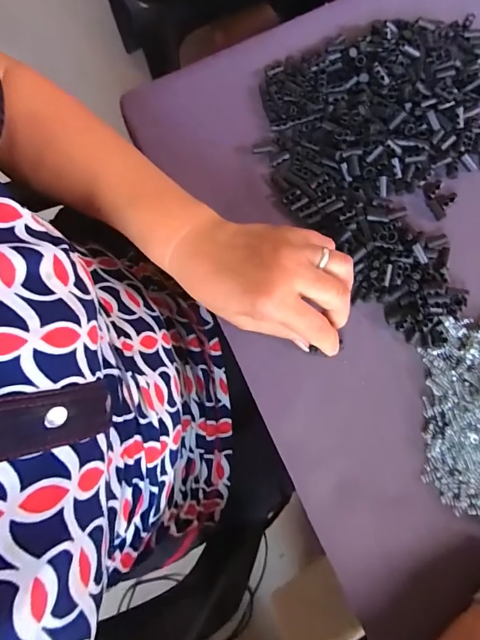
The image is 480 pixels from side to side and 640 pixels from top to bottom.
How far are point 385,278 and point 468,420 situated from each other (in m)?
0.116

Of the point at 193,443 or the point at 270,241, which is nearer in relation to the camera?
the point at 270,241

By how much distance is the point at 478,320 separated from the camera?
0.291 m

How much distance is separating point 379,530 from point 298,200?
0.257m

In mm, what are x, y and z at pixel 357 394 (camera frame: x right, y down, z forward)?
(93, 53, 300)

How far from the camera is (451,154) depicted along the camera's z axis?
0.978 feet

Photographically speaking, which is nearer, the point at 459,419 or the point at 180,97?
the point at 459,419

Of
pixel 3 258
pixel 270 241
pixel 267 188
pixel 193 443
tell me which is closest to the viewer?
pixel 3 258

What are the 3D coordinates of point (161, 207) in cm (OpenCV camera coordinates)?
(-5.7, -8.7, 28.3)

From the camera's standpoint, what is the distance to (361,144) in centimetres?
30.4

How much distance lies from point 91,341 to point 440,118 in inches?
12.99

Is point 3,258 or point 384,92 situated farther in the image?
point 384,92

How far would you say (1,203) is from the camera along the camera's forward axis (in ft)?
0.705

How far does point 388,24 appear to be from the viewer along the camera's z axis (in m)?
0.316

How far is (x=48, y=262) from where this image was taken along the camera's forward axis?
0.226m

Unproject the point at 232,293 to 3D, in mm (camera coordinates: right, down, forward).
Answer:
(-4, -21, 257)

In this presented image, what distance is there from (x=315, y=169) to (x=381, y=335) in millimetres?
155

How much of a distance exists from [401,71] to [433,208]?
0.441ft

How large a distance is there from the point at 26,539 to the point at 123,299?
16.3 cm

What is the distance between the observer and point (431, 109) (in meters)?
0.299

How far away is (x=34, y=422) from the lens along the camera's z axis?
21.7cm

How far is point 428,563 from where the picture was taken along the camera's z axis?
11.21 inches

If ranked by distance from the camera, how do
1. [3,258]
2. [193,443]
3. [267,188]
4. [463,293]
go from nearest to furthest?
[3,258], [463,293], [267,188], [193,443]
